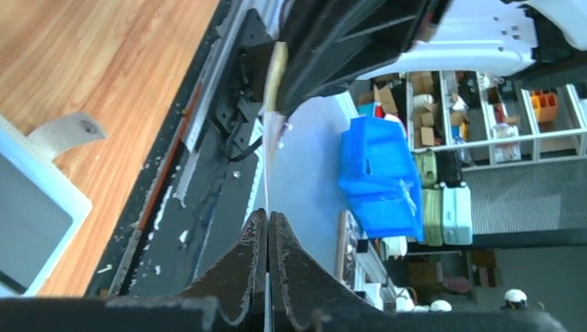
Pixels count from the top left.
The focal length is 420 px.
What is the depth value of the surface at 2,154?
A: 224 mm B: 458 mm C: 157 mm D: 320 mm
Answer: A: 224 mm
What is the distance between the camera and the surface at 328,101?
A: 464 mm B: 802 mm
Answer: B: 802 mm
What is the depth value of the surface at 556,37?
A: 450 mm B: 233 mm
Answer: A: 450 mm
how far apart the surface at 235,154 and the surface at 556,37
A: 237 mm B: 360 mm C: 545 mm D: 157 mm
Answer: B: 360 mm
